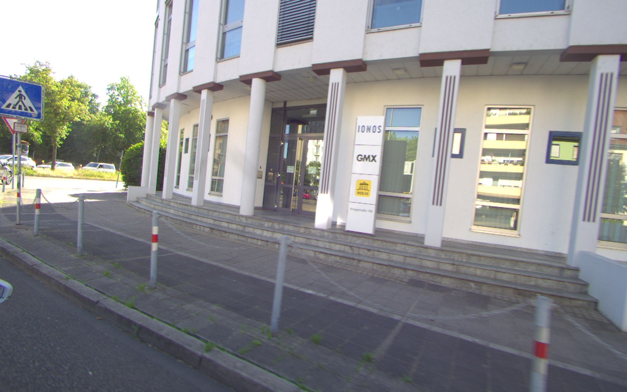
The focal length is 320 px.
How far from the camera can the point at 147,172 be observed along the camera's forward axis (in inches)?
609

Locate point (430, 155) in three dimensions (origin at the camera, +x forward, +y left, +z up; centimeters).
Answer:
(760, -272, 112)

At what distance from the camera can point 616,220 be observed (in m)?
6.61

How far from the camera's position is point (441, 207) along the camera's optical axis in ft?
20.4

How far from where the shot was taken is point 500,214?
282 inches

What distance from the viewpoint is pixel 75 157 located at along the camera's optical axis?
59603 mm

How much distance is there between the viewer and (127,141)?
62251 mm

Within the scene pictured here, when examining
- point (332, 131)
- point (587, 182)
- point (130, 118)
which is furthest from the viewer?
point (130, 118)

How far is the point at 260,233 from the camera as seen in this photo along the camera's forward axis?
764 cm

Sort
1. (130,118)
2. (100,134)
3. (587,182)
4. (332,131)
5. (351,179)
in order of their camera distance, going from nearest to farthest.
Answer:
(587,182) → (332,131) → (351,179) → (100,134) → (130,118)

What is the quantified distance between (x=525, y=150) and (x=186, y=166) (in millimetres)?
12370

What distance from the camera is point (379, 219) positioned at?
26.4ft

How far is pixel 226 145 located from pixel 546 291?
9.74 metres

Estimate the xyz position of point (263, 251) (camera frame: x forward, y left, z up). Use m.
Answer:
(6.77, 1.08, -0.94)

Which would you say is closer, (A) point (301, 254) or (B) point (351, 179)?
(A) point (301, 254)

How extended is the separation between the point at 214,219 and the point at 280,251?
2828 mm

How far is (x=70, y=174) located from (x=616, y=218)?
40455 mm

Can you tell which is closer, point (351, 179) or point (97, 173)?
point (351, 179)

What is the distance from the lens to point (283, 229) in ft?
25.3

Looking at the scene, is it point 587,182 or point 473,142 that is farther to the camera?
point 473,142

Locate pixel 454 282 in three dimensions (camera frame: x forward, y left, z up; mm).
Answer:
(5401, -2340, -1253)

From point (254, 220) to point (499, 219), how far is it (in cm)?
577

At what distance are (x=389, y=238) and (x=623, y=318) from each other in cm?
379
